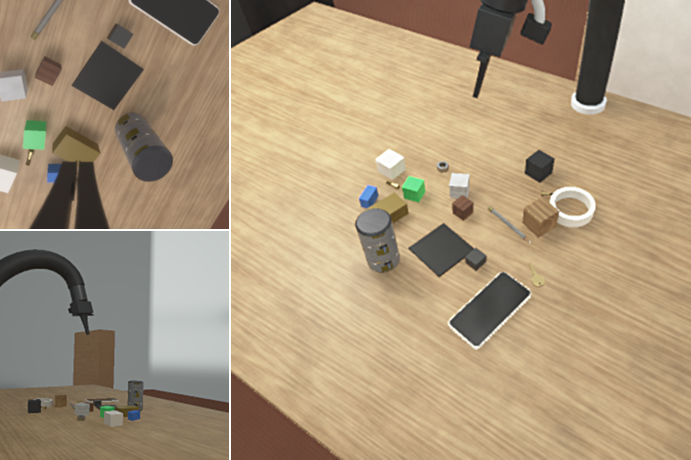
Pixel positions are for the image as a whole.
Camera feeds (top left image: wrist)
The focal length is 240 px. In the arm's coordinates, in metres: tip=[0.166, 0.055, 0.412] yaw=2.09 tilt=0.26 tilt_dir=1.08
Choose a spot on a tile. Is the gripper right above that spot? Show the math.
Tile: pixel (107, 76)
Spot straight below the gripper: (61, 47)
Gap right in the picture ≈ 0.081 m
Gap up in the picture ≈ -0.052 m
Picture right, in the arm's axes = (cos(yaw), sin(yaw)) = (cos(2.09), sin(2.09)) = (-0.496, 0.868)
Picture up, in the arm's axes = (-sin(yaw), cos(yaw)) = (-0.868, -0.496)
Move = gap right * picture right + gap up * picture up = 0.081 * (-0.496, 0.868) + (-0.052) * (-0.868, -0.496) = (0.005, 0.096) m
New position = tip + move = (0.166, 0.055) + (0.005, 0.096) = (0.171, 0.151) m
Length of the move = sqrt(0.005^2 + 0.096^2) = 0.096 m
Lined up (within 0.02 m)? 0.096 >= 0.02, so no
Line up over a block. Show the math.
Block: pixel (48, 71)
Spot straight below the gripper: (61, 47)
Gap right in the picture ≈ -0.022 m
Gap up in the picture ≈ -0.031 m
Picture right, in the arm's axes = (cos(yaw), sin(yaw)) = (cos(2.09), sin(2.09)) = (-0.496, 0.868)
Picture up, in the arm's axes = (-sin(yaw), cos(yaw)) = (-0.868, -0.496)
Move = gap right * picture right + gap up * picture up = -0.022 * (-0.496, 0.868) + (-0.031) * (-0.868, -0.496) = (0.038, -0.004) m
New position = tip + move = (0.166, 0.055) + (0.038, -0.004) = (0.204, 0.051) m
Length of the move = sqrt(0.038^2 + (-0.004)^2) = 0.038 m
Lined up already (within 0.02 m)? 0.038 >= 0.02, so no
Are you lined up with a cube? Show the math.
Cube: pixel (12, 85)
Spot straight below the gripper: (61, 47)
Gap right in the picture ≈ -0.080 m
Gap up in the picture ≈ -0.051 m
Picture right, in the arm's axes = (cos(yaw), sin(yaw)) = (cos(2.09), sin(2.09)) = (-0.496, 0.868)
Picture up, in the arm's axes = (-sin(yaw), cos(yaw)) = (-0.868, -0.496)
Move = gap right * picture right + gap up * picture up = -0.080 * (-0.496, 0.868) + (-0.051) * (-0.868, -0.496) = (0.084, -0.044) m
New position = tip + move = (0.166, 0.055) + (0.084, -0.044) = (0.250, 0.011) m
Length of the move = sqrt(0.084^2 + (-0.044)^2) = 0.095 m
Lined up (within 0.02 m)? 0.095 >= 0.02, so no
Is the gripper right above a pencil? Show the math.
Pencil: pixel (54, 6)
Spot straight below the gripper: (61, 47)
Gap right in the picture ≈ -0.010 m
Gap up in the picture ≈ 0.068 m
Picture right, in the arm's axes = (cos(yaw), sin(yaw)) = (cos(2.09), sin(2.09)) = (-0.496, 0.868)
Picture up, in the arm's axes = (-sin(yaw), cos(yaw)) = (-0.868, -0.496)
Move = gap right * picture right + gap up * picture up = -0.010 * (-0.496, 0.868) + 0.068 * (-0.868, -0.496) = (-0.054, -0.042) m
New position = tip + move = (0.166, 0.055) + (-0.054, -0.042) = (0.112, 0.013) m
Length of the move = sqrt((-0.054)^2 + (-0.042)^2) = 0.068 m
Lined up (within 0.02 m)? 0.068 >= 0.02, so no
